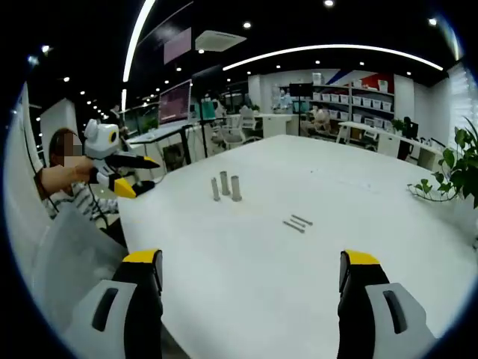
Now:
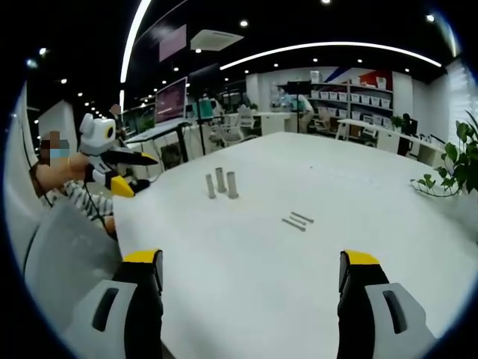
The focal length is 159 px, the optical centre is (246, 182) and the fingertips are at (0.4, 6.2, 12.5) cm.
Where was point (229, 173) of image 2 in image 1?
[233, 177]
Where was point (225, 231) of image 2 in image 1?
[229, 232]
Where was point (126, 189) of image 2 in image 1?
[129, 191]
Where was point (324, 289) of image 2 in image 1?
[323, 291]
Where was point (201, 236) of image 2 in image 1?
[206, 237]
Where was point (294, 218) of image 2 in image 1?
[294, 221]
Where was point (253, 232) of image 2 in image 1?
[256, 234]
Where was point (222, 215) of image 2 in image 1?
[225, 218]
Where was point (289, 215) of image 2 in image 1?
[290, 217]
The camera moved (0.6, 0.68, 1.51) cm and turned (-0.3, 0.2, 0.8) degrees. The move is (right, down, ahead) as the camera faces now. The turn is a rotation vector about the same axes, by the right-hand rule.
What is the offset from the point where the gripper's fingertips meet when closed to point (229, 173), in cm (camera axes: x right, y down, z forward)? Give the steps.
In image 1: (233, 177)
Lens distortion: small
Without the rotation = (233, 177) rotated by (0.3, -0.2, -0.8) degrees = (232, 176)
Disparity in x = 232 - 229 = 3 px, too small to triangulate
Depth: about 37.2 cm
Right of the camera: about -3.9 cm
Down from the camera: about -2.3 cm
From the fingertips = (right, down, depth) - fingertips = (-3.9, -2.3, 37.2) - (0.4, 6.2, 12.5) = (-4.3, -8.5, 24.7) cm
Between the fingers? no
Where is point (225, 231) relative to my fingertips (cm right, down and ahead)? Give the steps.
In image 1: (229, 232)
Lens distortion: small
Without the rotation = (229, 232) rotated by (0.3, -0.2, -0.8) degrees = (229, 231)
Disparity in x = 229 - 225 = 4 px, too small to triangulate
Depth: about 28.7 cm
Right of the camera: about -4.0 cm
Down from the camera: about 9.1 cm
From the fingertips = (right, down, depth) - fingertips = (-4.0, 9.1, 28.7) - (0.4, 6.2, 12.5) = (-4.4, 2.9, 16.2) cm
Between the fingers? no
